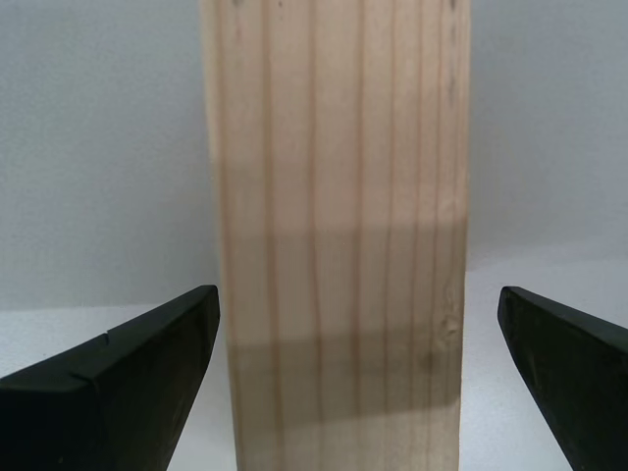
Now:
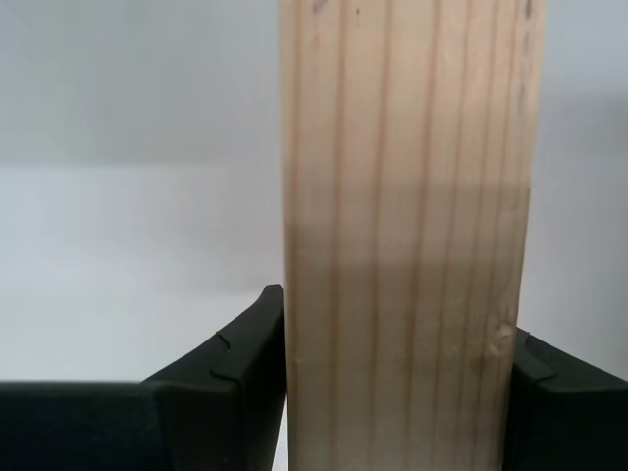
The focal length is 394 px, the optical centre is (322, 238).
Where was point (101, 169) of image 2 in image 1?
out of view
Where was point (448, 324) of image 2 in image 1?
moved
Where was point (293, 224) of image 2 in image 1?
moved
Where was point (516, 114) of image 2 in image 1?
moved
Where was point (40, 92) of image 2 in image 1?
out of view
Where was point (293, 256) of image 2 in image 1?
moved
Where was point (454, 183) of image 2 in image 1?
moved
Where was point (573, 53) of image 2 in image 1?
out of view
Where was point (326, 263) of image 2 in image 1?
moved
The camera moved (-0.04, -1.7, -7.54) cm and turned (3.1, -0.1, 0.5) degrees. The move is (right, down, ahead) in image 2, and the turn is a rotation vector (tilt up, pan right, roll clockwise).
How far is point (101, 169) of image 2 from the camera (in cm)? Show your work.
Match in image 1: out of view, so can't triangulate
Depth by eye ≈ 17.2 cm
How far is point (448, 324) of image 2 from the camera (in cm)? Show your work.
Match in image 1: it moved, so can't triangulate
Depth by eye ≈ 6.3 cm
